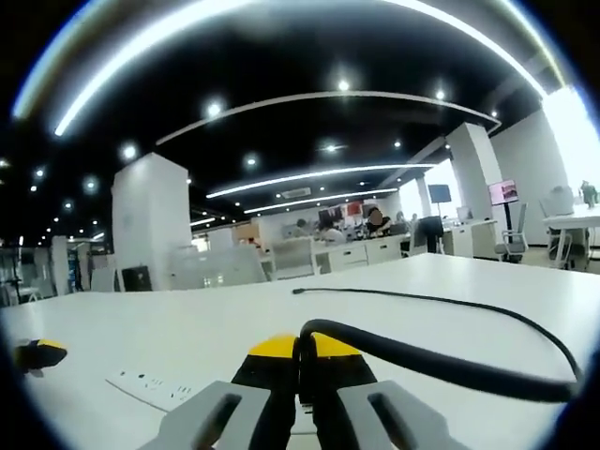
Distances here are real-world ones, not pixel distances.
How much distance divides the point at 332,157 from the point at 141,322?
4725mm

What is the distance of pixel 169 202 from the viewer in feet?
8.197

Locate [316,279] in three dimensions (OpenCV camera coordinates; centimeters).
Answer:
(4.4, 13.2, 62.5)

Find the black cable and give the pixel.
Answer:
[441, 362]

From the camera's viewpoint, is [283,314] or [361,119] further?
[361,119]

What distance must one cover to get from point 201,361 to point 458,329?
32.2 cm

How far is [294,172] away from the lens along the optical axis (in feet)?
15.782

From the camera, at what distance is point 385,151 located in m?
4.237

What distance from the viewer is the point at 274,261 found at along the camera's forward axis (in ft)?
6.417

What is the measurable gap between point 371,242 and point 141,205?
9.817 feet

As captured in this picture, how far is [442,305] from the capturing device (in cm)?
24.2

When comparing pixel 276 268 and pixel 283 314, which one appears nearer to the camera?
pixel 283 314

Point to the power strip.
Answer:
(150, 385)

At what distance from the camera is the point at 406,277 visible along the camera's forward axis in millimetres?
452

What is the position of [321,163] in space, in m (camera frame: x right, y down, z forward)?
(0.459, -1.873, 4.713)

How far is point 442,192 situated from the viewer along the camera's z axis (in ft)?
9.515

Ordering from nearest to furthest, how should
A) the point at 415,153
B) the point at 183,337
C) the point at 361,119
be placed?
the point at 183,337 → the point at 361,119 → the point at 415,153

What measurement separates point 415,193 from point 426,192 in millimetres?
331

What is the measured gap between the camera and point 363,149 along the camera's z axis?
4.120m
